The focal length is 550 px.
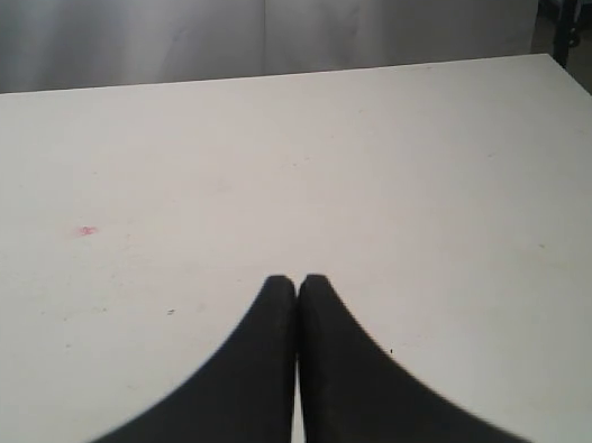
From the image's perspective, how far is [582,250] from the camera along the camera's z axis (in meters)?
0.392

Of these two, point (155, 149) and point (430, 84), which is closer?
point (155, 149)

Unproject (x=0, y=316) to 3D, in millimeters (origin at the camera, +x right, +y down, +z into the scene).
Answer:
(-198, 64, 376)

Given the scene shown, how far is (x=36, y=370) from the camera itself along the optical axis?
13.36 inches

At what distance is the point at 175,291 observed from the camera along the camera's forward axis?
0.385 metres

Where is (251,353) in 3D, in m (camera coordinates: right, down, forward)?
(-0.007, 0.020, 0.084)

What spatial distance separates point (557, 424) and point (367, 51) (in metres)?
0.617

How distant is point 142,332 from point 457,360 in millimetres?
194

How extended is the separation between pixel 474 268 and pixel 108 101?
0.462m

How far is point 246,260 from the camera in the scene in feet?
1.331

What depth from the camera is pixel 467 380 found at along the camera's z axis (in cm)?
31.5

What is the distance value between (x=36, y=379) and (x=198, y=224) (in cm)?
16.1

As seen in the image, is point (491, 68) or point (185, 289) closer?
point (185, 289)

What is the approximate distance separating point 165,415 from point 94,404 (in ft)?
0.925

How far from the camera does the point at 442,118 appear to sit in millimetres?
557

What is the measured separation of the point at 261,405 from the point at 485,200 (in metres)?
0.409

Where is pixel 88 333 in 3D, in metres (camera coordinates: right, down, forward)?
(-0.133, 0.072, 0.360)

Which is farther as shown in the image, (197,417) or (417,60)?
(417,60)

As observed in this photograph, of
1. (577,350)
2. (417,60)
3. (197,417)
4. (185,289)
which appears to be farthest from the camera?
(417,60)

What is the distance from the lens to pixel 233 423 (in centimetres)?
6.3

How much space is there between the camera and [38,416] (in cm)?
31.4

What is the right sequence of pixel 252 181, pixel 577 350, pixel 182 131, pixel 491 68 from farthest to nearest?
pixel 491 68
pixel 182 131
pixel 252 181
pixel 577 350

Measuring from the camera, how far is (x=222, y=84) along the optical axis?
0.659 m
